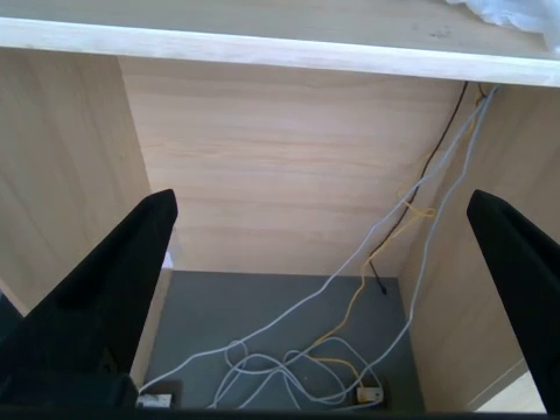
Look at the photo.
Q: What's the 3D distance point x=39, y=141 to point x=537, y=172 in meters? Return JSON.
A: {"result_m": 0.792}
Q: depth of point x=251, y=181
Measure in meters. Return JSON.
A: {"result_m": 1.028}
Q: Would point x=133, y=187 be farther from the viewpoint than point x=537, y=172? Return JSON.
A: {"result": true}
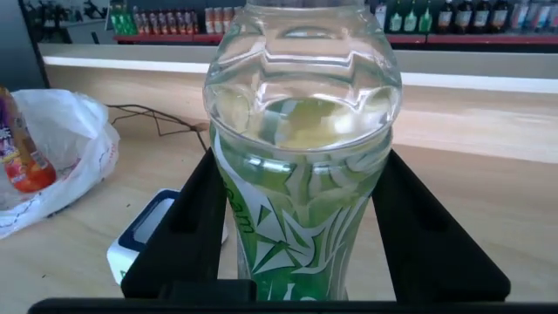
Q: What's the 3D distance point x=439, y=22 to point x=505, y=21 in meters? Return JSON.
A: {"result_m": 0.287}
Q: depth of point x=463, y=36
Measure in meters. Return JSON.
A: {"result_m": 1.500}
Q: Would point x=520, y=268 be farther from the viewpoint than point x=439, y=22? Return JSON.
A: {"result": false}
